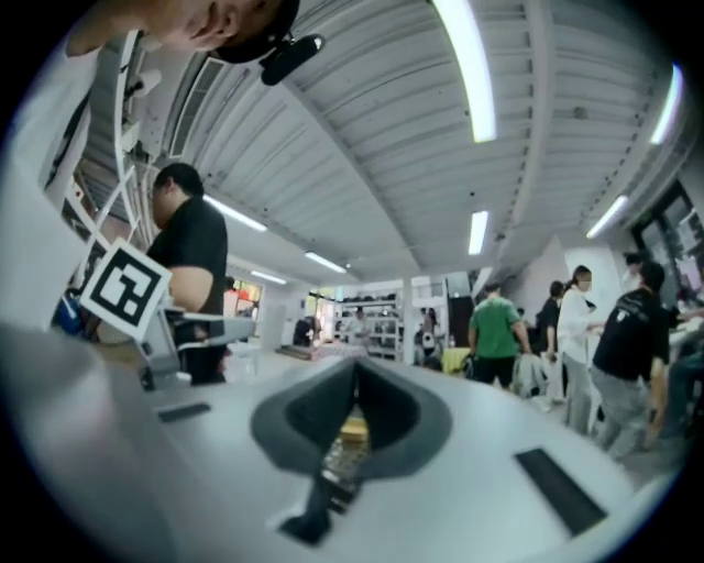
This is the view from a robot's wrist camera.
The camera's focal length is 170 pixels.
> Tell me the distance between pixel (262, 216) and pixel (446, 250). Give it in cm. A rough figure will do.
378 centimeters.
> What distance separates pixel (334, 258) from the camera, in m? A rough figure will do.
4.18 meters.
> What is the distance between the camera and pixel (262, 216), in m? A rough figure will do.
2.59 meters.
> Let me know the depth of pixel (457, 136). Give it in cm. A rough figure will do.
122 centimeters.
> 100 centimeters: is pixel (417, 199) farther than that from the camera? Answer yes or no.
Yes.
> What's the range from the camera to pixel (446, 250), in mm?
3403 millimeters.
